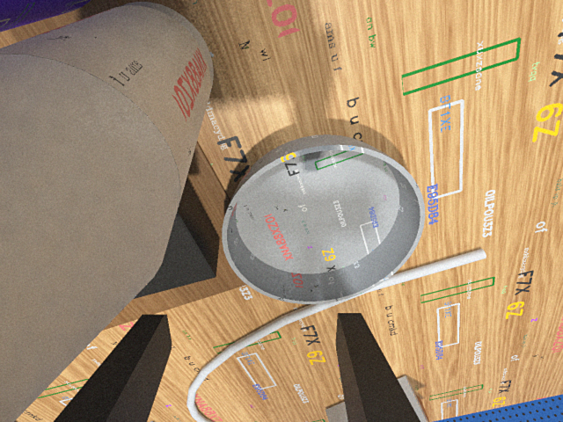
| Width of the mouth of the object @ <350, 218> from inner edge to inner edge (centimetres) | 10 centimeters |
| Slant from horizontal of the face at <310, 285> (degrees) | 77 deg |
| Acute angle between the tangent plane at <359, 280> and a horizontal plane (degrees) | 79 deg |
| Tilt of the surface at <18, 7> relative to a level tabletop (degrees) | 90 deg |
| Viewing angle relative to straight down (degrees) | 36 deg |
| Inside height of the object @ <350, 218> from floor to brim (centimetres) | 2 centimeters |
